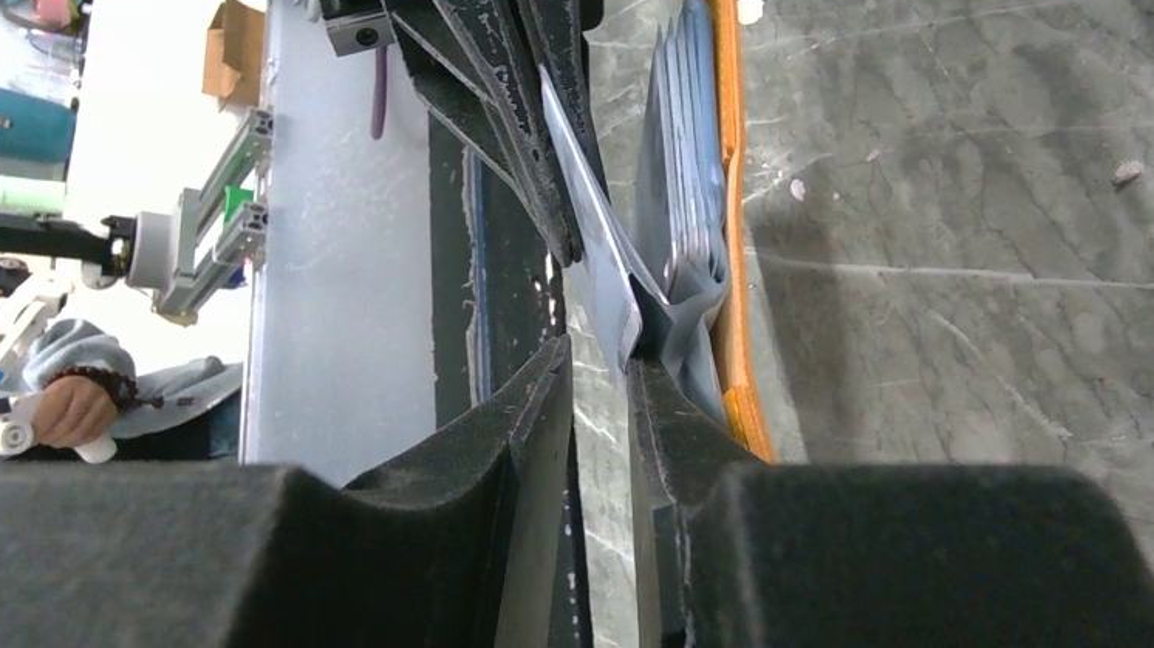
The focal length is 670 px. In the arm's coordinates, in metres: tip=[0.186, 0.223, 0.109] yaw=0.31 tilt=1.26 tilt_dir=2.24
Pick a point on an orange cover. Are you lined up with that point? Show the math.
Orange cover: pixel (730, 334)
Spot straight below the gripper: (835, 381)
Error right in the image ≈ 0.038 m (as if seen from straight overhead; perspective puts the point's pixel left of the landing spot)
Error up in the image ≈ 0.001 m
Image right, in the arm's axes = (cos(yaw), sin(yaw)) = (cos(0.31), sin(0.31)) = (0.952, 0.305)
Image up, in the arm's axes = (-sin(yaw), cos(yaw)) = (-0.305, 0.952)
Move = error right × image right + error up × image up = 0.038 × (0.952, 0.305) + 0.001 × (-0.305, 0.952) = (0.036, 0.013) m
New position = tip + move = (0.186, 0.223) + (0.036, 0.013) = (0.222, 0.236) m
Length of the move = √(0.036² + 0.013²) = 0.038 m
Lined up (within 0.02 m)? 0.038 ≥ 0.02, so no
